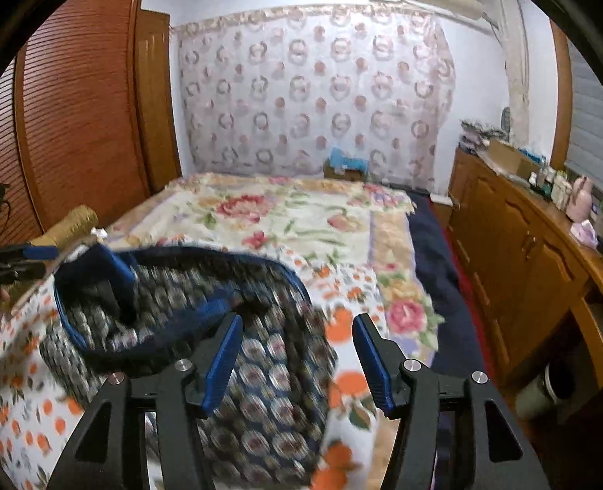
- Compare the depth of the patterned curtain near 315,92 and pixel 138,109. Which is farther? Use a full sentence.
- Checking the patterned curtain near 315,92 against pixel 138,109, the farther from the camera turns out to be the patterned curtain near 315,92.
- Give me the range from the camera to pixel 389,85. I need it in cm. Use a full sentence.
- From where the picture was taken, pixel 389,85 is about 142 cm away.
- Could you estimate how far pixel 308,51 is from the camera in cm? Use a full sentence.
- Pixel 308,51 has a depth from the camera of 139 cm.
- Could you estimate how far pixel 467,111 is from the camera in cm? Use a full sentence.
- The depth at pixel 467,111 is 137 cm.
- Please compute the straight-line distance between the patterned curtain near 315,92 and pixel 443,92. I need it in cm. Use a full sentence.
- The estimated distance from pixel 443,92 to the patterned curtain near 315,92 is 97 cm.
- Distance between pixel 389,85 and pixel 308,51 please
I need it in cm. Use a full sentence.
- A straight line from pixel 389,85 to pixel 308,51 would be 63 cm long.
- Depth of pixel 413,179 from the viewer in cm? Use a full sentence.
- The z-distance from the camera to pixel 413,179 is 174 cm.
